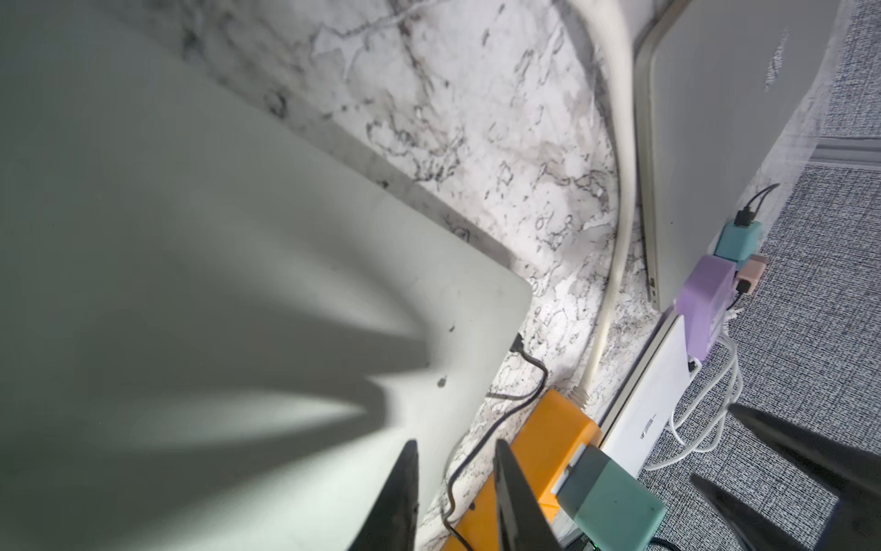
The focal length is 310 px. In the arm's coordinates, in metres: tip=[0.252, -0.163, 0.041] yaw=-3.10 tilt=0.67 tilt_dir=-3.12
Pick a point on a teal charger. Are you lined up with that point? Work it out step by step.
Teal charger: pixel (738, 239)
Spot straight below the gripper: (415, 412)
Error right in the image ≈ 0.410 m
Error up in the image ≈ -0.031 m, ignoring height (the point only appears above the landing spot because of the viewpoint)
Image right, in the arm's axes = (cos(yaw), sin(yaw)) = (cos(-3.10), sin(-3.10)) = (-0.999, -0.042)
Image up, in the arm's axes = (-sin(yaw), cos(yaw)) = (0.042, -0.999)
Move = error right · image right + error up · image up = 0.410 · (-0.999, -0.042) + (-0.031) · (0.042, -0.999) = (-0.411, 0.014) m
Target = tip + move = (0.252, -0.163) + (-0.411, 0.014) = (-0.159, -0.149) m
Length of the move = √((-0.411)² + 0.014²) = 0.411 m
Lined up (within 0.02 m)? 0.411 ≥ 0.02, so no
